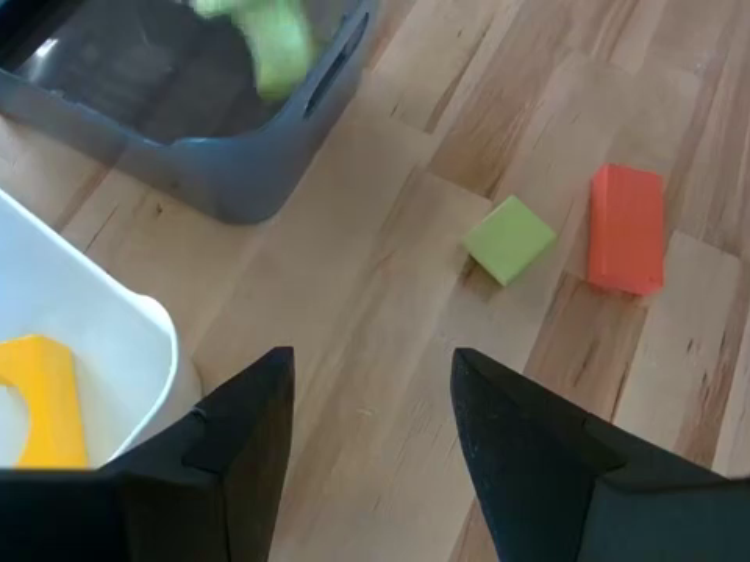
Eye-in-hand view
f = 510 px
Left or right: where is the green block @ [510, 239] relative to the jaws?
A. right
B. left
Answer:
A.
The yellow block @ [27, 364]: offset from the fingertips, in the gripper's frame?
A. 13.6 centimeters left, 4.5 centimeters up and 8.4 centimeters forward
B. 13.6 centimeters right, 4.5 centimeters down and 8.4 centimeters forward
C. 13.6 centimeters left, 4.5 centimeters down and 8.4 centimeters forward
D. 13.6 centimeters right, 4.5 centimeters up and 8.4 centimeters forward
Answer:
C.
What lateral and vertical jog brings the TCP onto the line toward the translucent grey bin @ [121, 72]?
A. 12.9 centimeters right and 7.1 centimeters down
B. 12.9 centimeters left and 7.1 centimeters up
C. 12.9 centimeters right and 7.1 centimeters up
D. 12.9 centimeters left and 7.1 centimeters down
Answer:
B.
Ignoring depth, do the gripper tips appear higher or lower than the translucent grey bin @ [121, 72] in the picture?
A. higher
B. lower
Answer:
B.
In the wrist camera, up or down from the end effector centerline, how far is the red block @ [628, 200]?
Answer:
1.1 centimeters up
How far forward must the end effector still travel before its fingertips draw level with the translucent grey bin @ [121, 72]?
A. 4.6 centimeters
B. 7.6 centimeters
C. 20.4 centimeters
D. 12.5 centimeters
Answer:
C.
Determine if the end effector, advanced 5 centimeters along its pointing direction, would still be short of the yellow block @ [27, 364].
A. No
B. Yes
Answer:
B.
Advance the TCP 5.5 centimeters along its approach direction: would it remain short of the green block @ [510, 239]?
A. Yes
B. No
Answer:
A.
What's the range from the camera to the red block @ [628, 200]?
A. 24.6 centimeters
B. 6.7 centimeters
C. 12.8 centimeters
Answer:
A.
